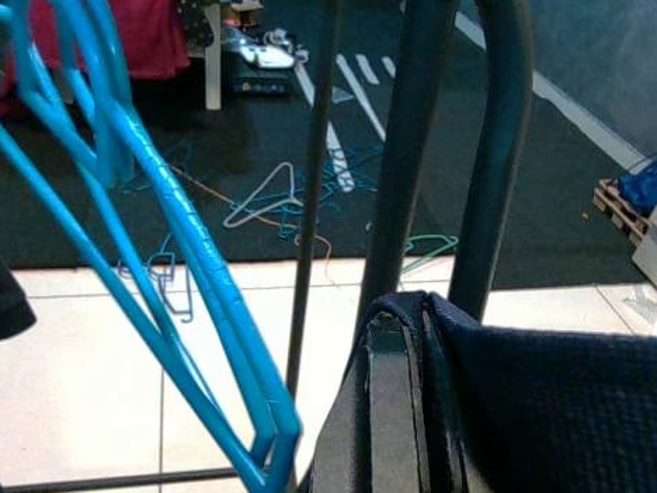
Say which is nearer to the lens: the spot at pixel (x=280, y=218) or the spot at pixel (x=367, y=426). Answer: The spot at pixel (x=367, y=426).
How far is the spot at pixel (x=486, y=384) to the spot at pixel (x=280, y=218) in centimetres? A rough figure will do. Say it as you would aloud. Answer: One hundred thirty-three centimetres.
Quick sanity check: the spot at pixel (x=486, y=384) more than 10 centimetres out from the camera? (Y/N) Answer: N.
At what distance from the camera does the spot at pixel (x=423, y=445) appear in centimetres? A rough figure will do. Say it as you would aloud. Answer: Seven centimetres.
